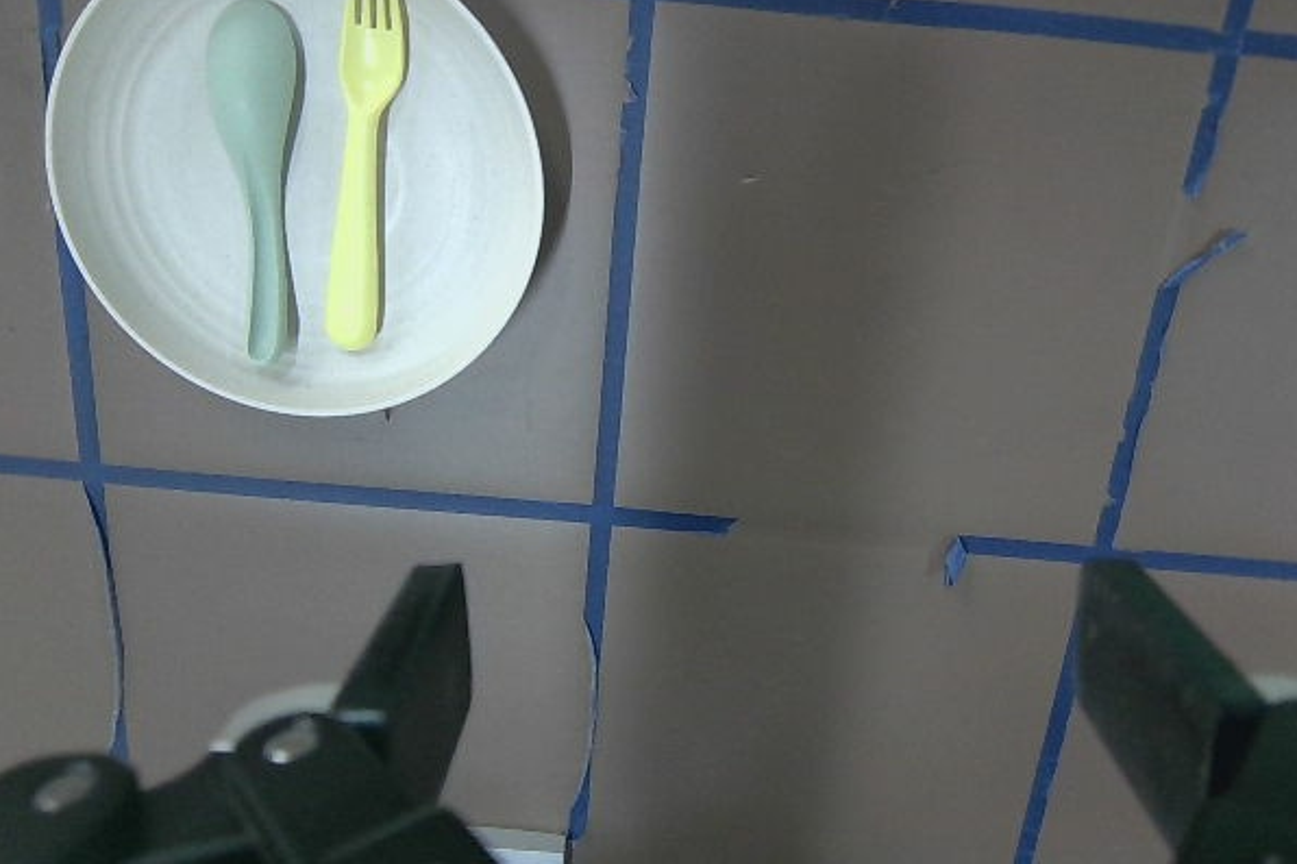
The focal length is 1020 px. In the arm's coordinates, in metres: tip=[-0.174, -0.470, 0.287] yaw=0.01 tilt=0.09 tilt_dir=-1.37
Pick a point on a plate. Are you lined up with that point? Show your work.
Plate: at (144, 188)
Where the gripper would land: (726, 229)
Error right in the picture ≈ -0.250 m
Error up in the picture ≈ 0.021 m
Picture right, in the arm's axes = (cos(yaw), sin(yaw)) = (cos(0.01), sin(0.01)) = (1.000, 0.010)
Picture up, in the arm's axes = (-sin(yaw), cos(yaw)) = (-0.010, 1.000)
Move = error right × picture right + error up × picture up = -0.250 × (1.000, 0.010) + 0.021 × (-0.010, 1.000) = (-0.250, 0.019) m
Goal = tip + move = (-0.174, -0.470) + (-0.250, 0.019) = (-0.424, -0.451) m
Distance to move = √((-0.250)² + 0.019²) = 0.251 m
Lined up (within 0.02 m)? 0.251 ≥ 0.02, so no
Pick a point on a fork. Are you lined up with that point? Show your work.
Fork: at (371, 31)
Where the gripper would land: (726, 229)
Error right in the picture ≈ -0.140 m
Error up in the picture ≈ 0.083 m
Picture right, in the arm's axes = (cos(yaw), sin(yaw)) = (cos(0.01), sin(0.01)) = (1.000, 0.010)
Picture up, in the arm's axes = (-sin(yaw), cos(yaw)) = (-0.010, 1.000)
Move = error right × picture right + error up × picture up = -0.140 × (1.000, 0.010) + 0.083 × (-0.010, 1.000) = (-0.141, 0.082) m
Goal = tip + move = (-0.174, -0.470) + (-0.141, 0.082) = (-0.315, -0.388) m
Distance to move = √((-0.141)² + 0.082²) = 0.163 m
Lined up (within 0.02 m)? 0.163 ≥ 0.02, so no
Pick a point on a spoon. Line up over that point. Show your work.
Spoon: at (251, 53)
Where the gripper would land: (726, 229)
Error right in the picture ≈ -0.192 m
Error up in the picture ≈ 0.076 m
Picture right, in the arm's axes = (cos(yaw), sin(yaw)) = (cos(0.01), sin(0.01)) = (1.000, 0.010)
Picture up, in the arm's axes = (-sin(yaw), cos(yaw)) = (-0.010, 1.000)
Move = error right × picture right + error up × picture up = -0.192 × (1.000, 0.010) + 0.076 × (-0.010, 1.000) = (-0.193, 0.074) m
Goal = tip + move = (-0.174, -0.470) + (-0.193, 0.074) = (-0.367, -0.396) m
Distance to move = √((-0.193)² + 0.074²) = 0.207 m
Lined up already (within 0.02 m)? 0.207 ≥ 0.02, so no
